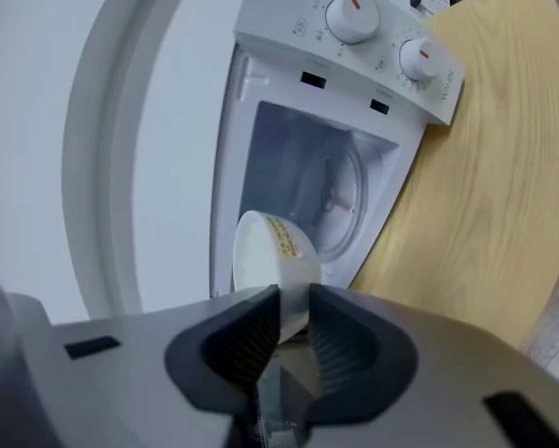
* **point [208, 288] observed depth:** 28.3 centimetres
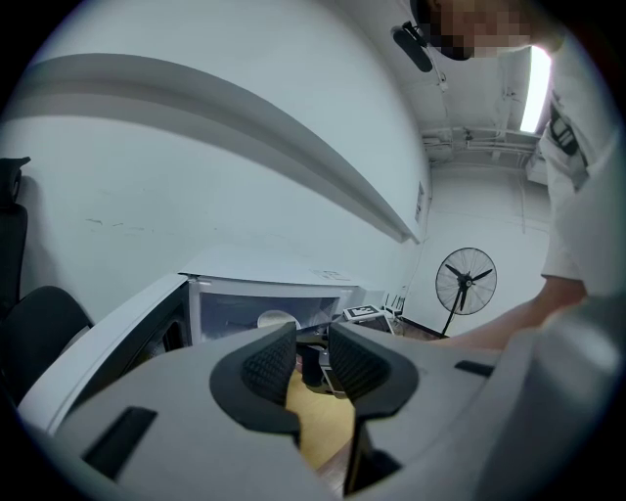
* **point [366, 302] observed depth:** 33.2 centimetres
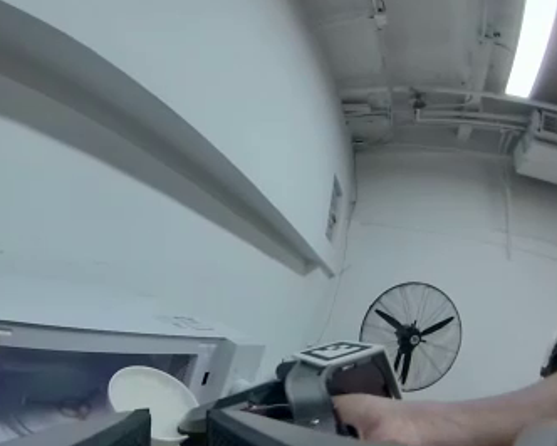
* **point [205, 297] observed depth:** 106.4 centimetres
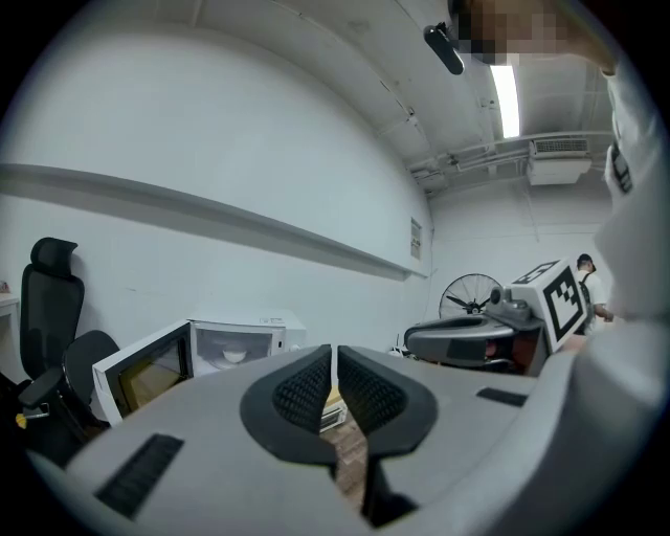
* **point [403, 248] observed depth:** 194.5 centimetres
